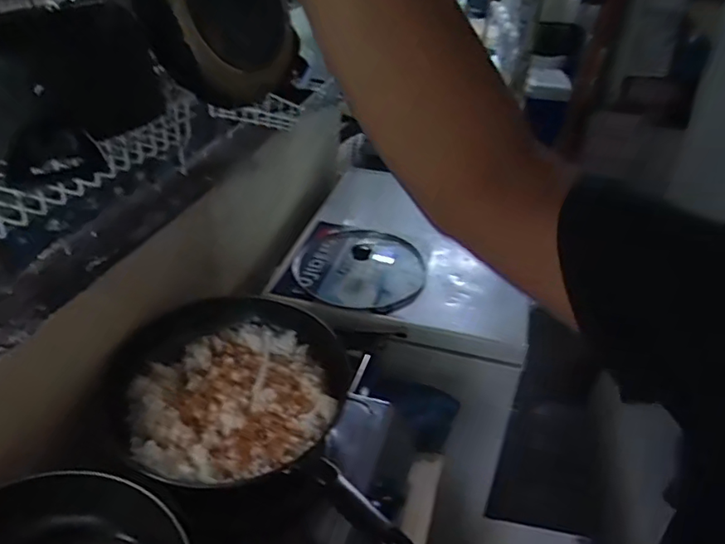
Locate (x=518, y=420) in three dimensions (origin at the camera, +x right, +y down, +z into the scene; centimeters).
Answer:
(37.3, 35.6, 132.7)

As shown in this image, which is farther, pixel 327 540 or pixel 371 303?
pixel 371 303

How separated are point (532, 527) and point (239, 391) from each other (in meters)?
1.135

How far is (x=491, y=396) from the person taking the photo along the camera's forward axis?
1164 millimetres

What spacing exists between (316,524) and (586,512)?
98.7 centimetres

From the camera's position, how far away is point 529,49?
2546 millimetres

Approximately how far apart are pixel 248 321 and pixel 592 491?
3.434 ft

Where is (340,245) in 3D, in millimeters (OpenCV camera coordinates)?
(-50, -61, 1254)

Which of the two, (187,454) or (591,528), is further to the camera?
(591,528)

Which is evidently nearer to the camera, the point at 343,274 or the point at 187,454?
the point at 187,454

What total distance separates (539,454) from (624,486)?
0.689 ft

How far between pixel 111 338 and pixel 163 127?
312 mm

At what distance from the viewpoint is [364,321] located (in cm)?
105.6

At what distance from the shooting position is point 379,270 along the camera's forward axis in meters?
1.174

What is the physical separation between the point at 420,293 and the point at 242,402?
19.27 inches

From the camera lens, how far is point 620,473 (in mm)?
1354

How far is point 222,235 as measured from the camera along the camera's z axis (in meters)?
1.066

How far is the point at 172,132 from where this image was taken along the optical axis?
67.0 centimetres

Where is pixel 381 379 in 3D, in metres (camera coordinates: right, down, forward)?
(0.033, 0.192, 0.989)

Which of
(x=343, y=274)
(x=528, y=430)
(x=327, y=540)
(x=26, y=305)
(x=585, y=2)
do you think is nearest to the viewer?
(x=26, y=305)

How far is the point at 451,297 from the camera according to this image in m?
1.096

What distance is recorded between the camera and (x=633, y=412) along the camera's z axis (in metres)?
1.209

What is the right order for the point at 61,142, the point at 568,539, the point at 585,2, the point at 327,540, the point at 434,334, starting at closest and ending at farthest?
the point at 61,142 → the point at 327,540 → the point at 434,334 → the point at 568,539 → the point at 585,2
